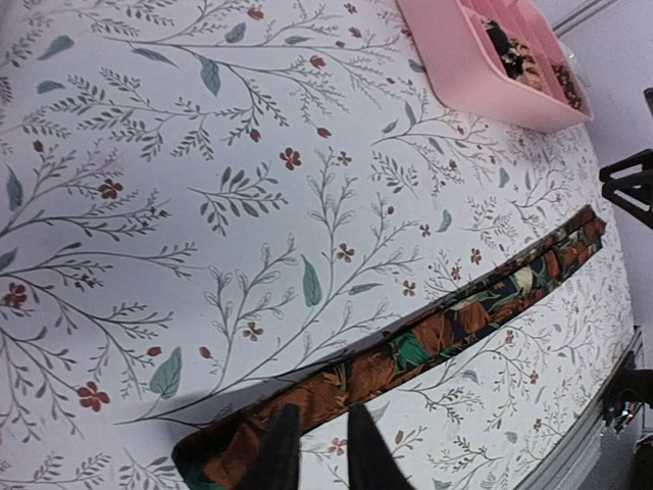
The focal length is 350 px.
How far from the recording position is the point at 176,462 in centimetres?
16.6

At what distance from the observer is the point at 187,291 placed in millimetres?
198

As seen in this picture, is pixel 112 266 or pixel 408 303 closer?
pixel 112 266

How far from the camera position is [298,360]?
21.9 cm

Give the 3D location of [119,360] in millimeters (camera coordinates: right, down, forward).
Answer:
(-119, 70, 171)

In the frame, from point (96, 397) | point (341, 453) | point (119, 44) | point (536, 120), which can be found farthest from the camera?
point (536, 120)

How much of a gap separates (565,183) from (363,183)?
39.9 centimetres

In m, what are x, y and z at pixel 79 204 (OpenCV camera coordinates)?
(-0.151, -0.022, 0.178)

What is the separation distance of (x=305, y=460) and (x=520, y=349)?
1.128ft

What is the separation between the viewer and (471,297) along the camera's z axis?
0.942 feet

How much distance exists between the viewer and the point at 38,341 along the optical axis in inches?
5.90

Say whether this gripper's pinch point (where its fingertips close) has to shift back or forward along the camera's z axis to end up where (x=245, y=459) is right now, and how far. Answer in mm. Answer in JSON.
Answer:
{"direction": "forward", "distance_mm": 59}

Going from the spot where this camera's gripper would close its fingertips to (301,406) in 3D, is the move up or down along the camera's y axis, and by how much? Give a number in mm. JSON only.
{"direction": "down", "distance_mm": 51}

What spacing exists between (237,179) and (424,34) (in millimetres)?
274

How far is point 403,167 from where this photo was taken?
0.970 ft

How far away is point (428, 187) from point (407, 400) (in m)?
0.185

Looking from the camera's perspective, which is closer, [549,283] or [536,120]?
[549,283]

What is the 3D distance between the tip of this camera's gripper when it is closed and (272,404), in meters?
0.112

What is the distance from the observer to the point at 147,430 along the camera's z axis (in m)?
0.167

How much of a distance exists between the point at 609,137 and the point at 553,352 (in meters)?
0.563

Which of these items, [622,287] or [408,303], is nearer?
[408,303]

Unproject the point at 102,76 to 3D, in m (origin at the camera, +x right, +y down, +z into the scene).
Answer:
(-0.159, -0.118, 0.197)

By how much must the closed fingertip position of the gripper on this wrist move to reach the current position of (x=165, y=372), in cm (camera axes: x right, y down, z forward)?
(-9.4, 2.6, 8.8)

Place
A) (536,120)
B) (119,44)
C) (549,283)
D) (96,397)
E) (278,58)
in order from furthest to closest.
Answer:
1. (536,120)
2. (549,283)
3. (278,58)
4. (119,44)
5. (96,397)

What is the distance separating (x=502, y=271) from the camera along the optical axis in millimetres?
322

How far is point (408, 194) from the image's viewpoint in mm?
291

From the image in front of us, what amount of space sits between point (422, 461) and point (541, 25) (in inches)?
25.39
